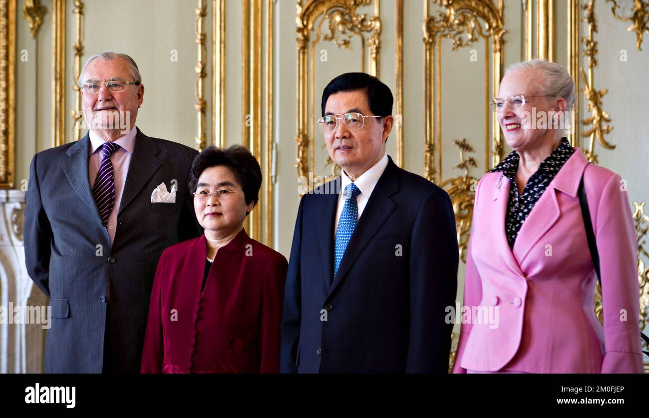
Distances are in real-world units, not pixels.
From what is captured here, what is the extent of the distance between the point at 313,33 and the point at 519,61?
139cm

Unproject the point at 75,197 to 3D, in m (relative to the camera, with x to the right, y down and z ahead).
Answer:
(-0.84, -0.04, 2.40)

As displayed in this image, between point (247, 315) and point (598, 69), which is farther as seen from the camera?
point (598, 69)

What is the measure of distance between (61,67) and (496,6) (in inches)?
113

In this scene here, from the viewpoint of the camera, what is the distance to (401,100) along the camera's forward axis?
15.1 ft

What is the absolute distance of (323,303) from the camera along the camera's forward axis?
204 centimetres

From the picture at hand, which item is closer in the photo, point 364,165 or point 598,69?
point 364,165

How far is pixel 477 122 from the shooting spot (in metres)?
4.65

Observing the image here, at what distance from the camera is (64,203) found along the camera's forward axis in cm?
241

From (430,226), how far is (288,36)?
292 cm

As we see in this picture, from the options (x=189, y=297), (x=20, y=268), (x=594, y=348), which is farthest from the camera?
(x=20, y=268)

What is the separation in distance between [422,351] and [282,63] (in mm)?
3029

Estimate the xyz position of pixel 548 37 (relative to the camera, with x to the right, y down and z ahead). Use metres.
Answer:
(1.47, -1.12, 4.65)

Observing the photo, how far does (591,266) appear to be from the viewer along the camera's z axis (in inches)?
74.0

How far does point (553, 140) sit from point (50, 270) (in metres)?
1.71

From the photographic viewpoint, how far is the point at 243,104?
4586mm

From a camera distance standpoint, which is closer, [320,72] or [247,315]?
[247,315]

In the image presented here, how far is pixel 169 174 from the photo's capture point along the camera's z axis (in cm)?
248

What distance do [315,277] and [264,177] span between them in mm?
2566

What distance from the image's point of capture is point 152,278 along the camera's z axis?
239cm

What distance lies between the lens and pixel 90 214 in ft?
7.75

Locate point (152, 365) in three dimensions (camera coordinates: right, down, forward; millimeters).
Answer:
(-538, 489, 2215)

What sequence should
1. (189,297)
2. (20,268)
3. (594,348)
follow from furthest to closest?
(20,268)
(189,297)
(594,348)
